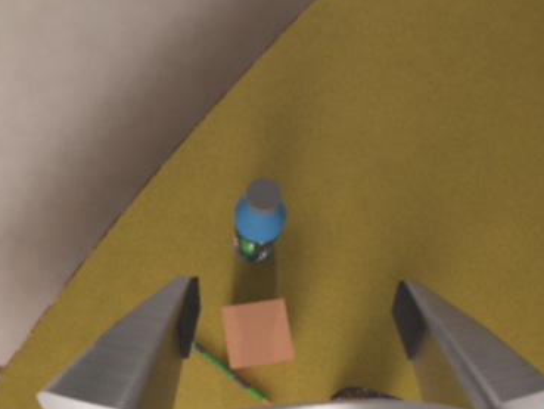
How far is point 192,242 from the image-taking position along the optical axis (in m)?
0.47

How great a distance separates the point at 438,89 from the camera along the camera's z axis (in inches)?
23.65

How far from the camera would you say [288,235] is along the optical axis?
1.598 ft

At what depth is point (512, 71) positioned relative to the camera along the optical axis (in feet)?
2.11

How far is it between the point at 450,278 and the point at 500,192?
0.18m

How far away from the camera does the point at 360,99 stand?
575 mm

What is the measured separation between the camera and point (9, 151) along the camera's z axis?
570 millimetres

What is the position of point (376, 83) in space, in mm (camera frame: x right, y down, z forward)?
(173, -196, 591)

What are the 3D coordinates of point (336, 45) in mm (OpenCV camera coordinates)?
(113, -273, 615)

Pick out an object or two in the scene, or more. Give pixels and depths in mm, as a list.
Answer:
- bottle (258, 220): 346 mm
- block (257, 334): 379 mm
- pencil (230, 372): 414 mm

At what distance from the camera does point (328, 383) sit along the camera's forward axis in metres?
0.42

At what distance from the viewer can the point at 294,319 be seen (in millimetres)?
450
